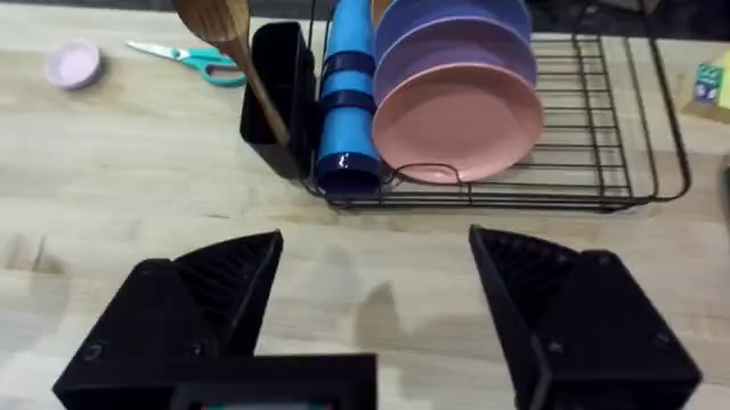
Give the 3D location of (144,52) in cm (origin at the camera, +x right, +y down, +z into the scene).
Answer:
(-33.4, -21.7, 61.8)

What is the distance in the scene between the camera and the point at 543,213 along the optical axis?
510mm

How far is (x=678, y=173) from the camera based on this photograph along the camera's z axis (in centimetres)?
52.1

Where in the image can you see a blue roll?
(348, 104)

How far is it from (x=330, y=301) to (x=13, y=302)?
380 mm

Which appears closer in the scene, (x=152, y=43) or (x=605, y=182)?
(x=605, y=182)

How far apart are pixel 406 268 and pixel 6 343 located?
47.1 cm

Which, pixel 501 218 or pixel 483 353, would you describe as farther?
pixel 501 218

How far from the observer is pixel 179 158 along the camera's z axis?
55.5cm

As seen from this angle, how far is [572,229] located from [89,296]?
58.2 cm

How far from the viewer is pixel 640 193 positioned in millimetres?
515

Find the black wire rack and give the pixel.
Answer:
(605,171)

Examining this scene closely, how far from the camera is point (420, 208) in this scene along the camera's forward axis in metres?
0.52

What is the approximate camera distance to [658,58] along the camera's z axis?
19.34 inches

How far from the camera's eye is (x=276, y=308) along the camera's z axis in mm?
484

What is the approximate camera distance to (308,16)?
1.69m

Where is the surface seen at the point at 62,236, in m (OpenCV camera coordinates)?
(-0.387, 0.047, 0.524)

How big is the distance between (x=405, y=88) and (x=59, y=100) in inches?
20.28
